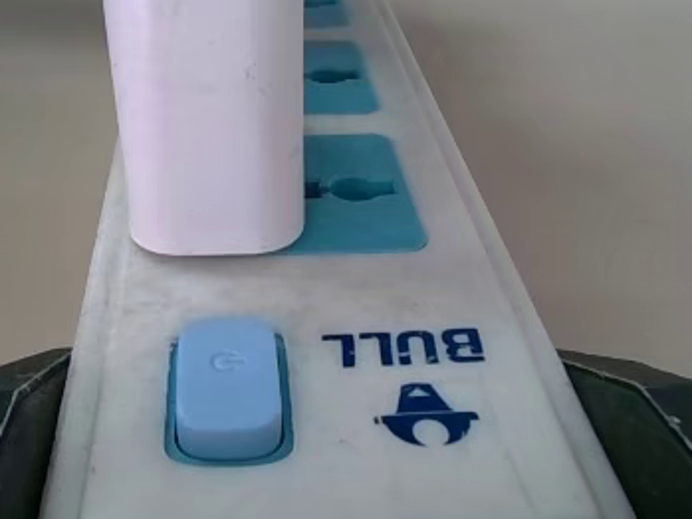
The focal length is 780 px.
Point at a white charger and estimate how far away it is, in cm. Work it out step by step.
Position in the image: (199, 46)
Edges: (108, 40), (302, 40)
Apparent span = 302 - 108 = 194 px
True span ≈ 2.2 cm
Distance from the camera = focal length · true span / apparent span = 780 · 2.2 / 194 = 8.8 cm
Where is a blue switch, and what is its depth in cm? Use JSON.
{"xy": [223, 389], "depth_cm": 7.9}
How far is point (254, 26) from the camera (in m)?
0.087
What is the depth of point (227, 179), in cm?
9.5
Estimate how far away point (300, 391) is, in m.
0.083
